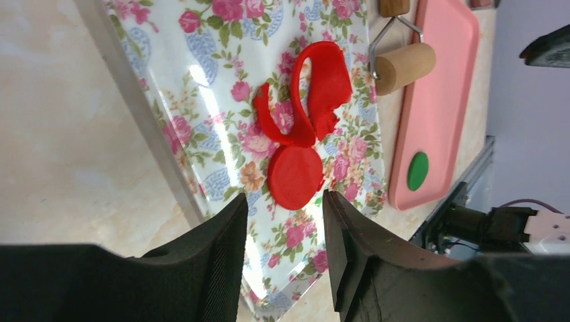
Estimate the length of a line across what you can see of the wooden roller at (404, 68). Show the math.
Real size: about 3.8 cm
Opposite edges: (397, 49), (409, 83)
Apparent size = sqrt((409 - 397)^2 + (83 - 49)^2) = 36 px
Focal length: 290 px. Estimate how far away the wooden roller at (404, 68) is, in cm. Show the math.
Depth = focal length * real size / apparent size = 290 * 3.8 / 36 = 30.6 cm
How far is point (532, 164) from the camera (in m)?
0.705
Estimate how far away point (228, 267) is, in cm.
8.6
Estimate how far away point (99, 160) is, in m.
0.158
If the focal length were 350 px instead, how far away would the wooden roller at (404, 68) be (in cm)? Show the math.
Depth = focal length * real size / apparent size = 350 * 3.8 / 36 = 36.9 cm
